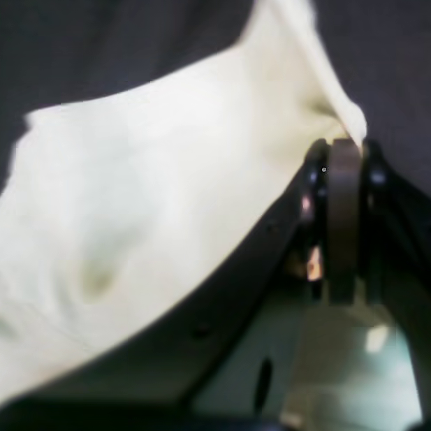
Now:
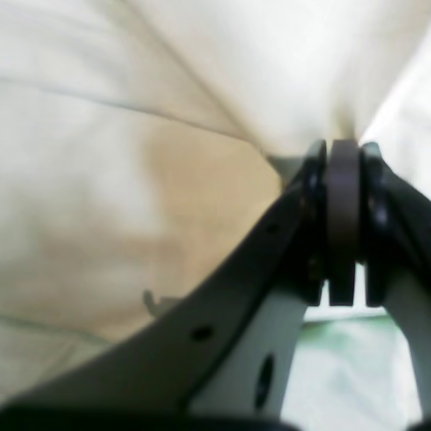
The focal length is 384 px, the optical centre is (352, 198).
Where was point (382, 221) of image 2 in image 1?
on the gripper
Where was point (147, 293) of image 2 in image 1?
out of view
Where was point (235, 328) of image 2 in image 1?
on the gripper
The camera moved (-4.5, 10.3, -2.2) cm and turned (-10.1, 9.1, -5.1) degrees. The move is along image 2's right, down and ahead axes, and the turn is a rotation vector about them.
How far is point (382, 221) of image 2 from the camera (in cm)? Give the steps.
Match in image 1: it moves with the camera, so can't triangulate
Depth by eye ≈ 9.1 cm
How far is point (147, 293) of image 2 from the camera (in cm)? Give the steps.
Match in image 1: out of view, so can't triangulate
Depth by eye ≈ 19.4 cm
